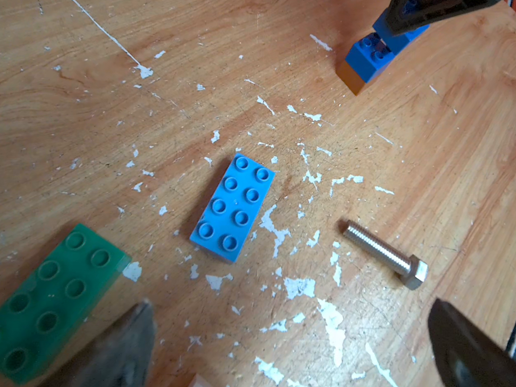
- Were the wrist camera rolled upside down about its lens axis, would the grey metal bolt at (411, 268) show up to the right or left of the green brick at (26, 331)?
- Left
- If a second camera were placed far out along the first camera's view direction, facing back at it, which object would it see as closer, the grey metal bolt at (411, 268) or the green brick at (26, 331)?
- The grey metal bolt
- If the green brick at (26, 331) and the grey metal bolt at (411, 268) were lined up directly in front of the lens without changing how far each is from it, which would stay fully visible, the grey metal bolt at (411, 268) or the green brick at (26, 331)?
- The green brick
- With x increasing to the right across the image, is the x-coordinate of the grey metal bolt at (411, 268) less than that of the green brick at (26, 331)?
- No
